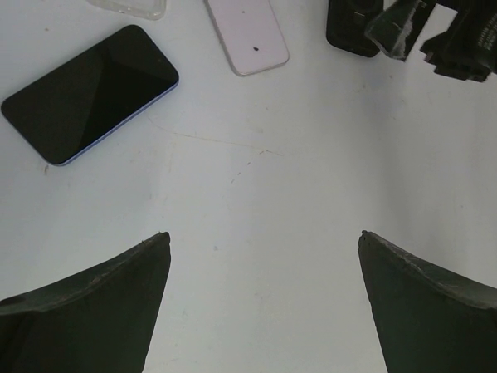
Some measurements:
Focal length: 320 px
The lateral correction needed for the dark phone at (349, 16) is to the right.
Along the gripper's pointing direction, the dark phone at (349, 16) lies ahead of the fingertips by 34.1 cm.
